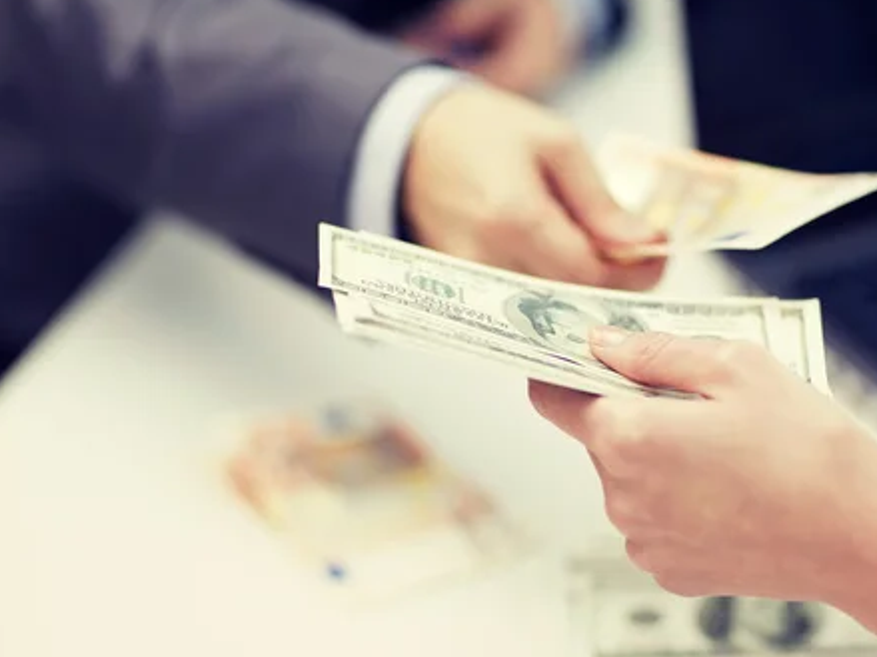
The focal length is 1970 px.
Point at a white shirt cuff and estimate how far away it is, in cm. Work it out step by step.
Location: (392, 146)
Opposite edges: (356, 228), (426, 66)
Apparent size = sqrt((426 - 356)^2 + (228 - 66)^2) = 176 px
Real size: about 6.5 cm
Depth = focal length * real size / apparent size = 1970 * 6.5 / 176 = 72.8 cm
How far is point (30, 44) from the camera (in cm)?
78.9
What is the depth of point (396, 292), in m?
0.57
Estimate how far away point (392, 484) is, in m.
0.70
